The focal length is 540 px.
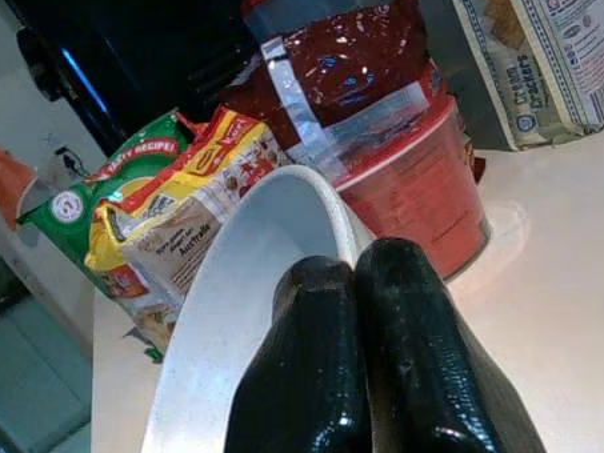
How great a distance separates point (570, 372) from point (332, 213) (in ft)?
0.45

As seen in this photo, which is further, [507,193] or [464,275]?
[507,193]

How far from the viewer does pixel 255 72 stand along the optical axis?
42.9 centimetres

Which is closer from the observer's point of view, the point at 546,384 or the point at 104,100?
the point at 546,384

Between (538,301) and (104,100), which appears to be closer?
(538,301)

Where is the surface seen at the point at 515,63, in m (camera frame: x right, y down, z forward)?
(0.154, -0.118, 0.383)

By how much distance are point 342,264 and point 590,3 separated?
0.35 meters

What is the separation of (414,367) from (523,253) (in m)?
0.26

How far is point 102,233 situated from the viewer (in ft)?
1.13

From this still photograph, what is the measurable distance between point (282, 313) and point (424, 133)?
0.23m

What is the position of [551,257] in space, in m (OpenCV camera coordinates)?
(0.131, 0.017, 0.277)

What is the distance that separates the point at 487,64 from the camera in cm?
40.3

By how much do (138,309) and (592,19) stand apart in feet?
1.18

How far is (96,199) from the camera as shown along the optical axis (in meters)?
0.42

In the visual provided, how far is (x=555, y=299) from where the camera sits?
0.24 meters

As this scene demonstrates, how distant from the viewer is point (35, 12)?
0.47m

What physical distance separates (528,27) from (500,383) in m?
0.35

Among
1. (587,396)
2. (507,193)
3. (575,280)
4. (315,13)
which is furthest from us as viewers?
(315,13)

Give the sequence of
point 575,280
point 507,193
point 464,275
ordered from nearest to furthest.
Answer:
point 575,280, point 464,275, point 507,193

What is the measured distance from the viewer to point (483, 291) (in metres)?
0.28

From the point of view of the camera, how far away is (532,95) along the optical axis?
388mm

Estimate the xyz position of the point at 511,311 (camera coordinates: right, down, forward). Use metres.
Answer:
(0.101, 0.041, 0.255)

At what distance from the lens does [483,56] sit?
401 millimetres
